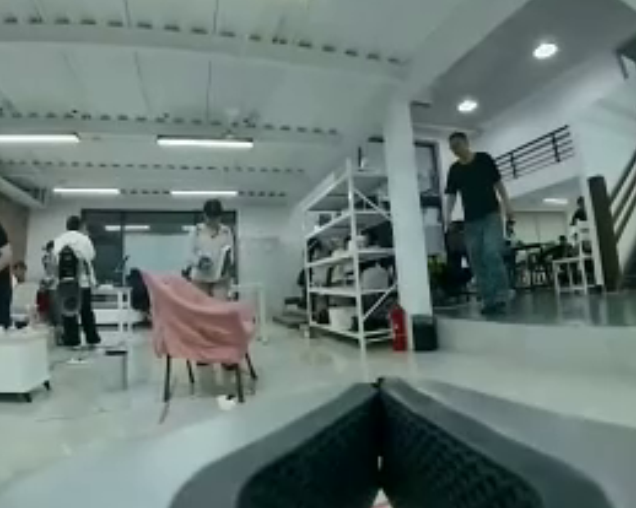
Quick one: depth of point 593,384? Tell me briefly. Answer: Estimated at 1.71 metres.
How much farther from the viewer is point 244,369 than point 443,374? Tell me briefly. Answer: Point 244,369 sits 0.73 metres further back.
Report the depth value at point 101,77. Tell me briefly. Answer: That's 3.48 metres.
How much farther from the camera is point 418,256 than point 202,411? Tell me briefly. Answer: Close to 1.54 metres.
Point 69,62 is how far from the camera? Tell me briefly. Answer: 3.14 metres.
